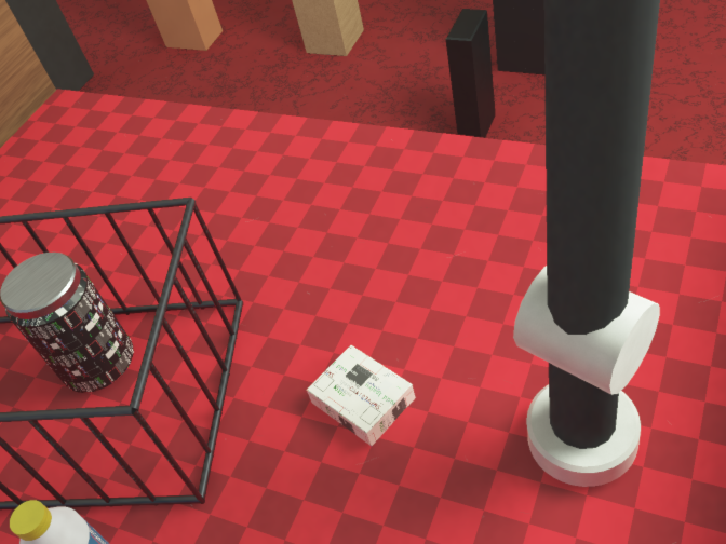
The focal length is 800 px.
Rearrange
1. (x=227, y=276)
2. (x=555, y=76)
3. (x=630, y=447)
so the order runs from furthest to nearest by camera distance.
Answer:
(x=227, y=276), (x=630, y=447), (x=555, y=76)

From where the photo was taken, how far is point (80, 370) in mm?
883

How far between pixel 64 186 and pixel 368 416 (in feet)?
2.129

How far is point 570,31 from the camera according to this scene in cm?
41.9

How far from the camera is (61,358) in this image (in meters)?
0.864

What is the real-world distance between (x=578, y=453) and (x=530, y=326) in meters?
0.169

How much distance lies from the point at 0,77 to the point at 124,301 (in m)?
0.525

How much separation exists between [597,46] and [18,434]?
2.497 feet

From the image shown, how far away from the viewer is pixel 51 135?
4.199 ft

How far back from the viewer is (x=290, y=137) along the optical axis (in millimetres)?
1162

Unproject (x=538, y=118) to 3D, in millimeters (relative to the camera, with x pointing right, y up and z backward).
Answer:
(516, 453, -2365)

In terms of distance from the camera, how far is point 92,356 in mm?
877

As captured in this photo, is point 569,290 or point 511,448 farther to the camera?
point 511,448

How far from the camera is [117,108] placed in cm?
129.6

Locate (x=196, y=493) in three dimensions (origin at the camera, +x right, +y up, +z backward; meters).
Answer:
(-0.163, -0.216, -0.784)

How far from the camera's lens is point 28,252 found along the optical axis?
1.103 meters

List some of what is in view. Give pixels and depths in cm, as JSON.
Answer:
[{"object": "jar", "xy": [67, 322], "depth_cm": 83.2}, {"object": "box", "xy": [361, 394], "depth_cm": 81.8}]

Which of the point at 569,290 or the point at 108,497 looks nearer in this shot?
the point at 569,290
